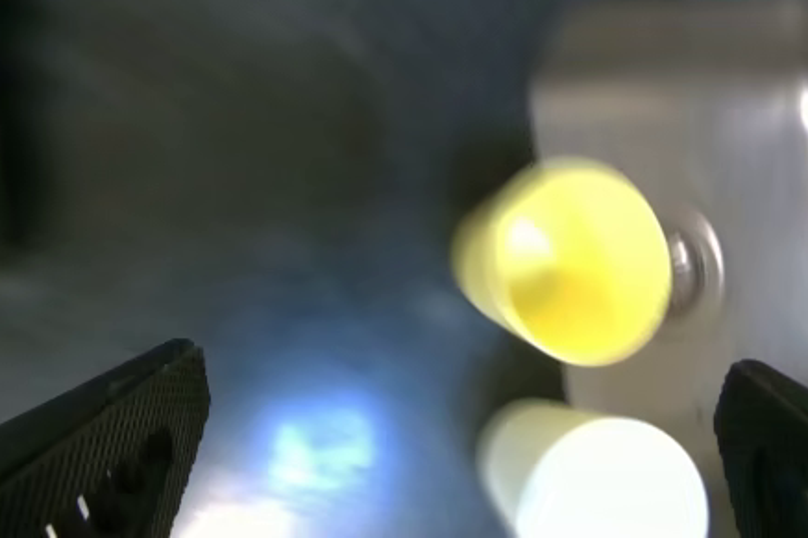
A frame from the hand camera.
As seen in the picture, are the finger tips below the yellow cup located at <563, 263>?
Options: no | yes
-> yes
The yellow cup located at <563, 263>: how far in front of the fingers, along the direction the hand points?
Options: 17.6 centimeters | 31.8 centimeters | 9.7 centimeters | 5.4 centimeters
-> 17.6 centimeters
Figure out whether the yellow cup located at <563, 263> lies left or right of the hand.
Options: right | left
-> right
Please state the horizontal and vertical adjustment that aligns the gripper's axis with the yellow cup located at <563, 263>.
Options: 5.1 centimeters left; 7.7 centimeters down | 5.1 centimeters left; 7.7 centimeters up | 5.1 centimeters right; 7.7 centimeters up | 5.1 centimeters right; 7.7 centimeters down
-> 5.1 centimeters right; 7.7 centimeters down
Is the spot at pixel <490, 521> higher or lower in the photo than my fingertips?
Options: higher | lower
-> lower
